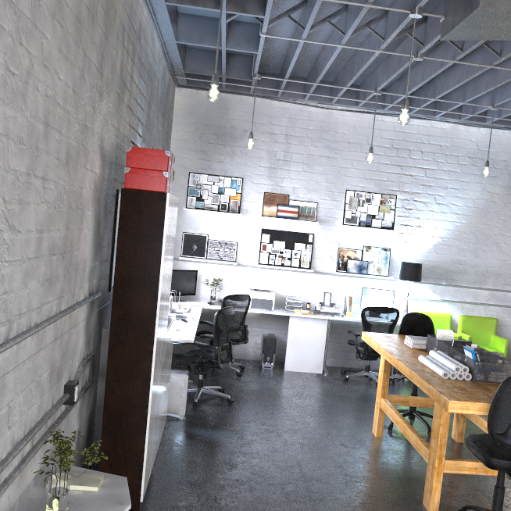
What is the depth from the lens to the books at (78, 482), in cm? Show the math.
Opposite edges: (46, 481), (102, 481)
Physical size parallel to the image plane: about 28.2 cm
Apparent size = 102 - 46 = 56 px
Focal length: about 690 px
Distance = focal length * physical size / apparent size = 690 * 28.2 / 56 = 347.5 cm
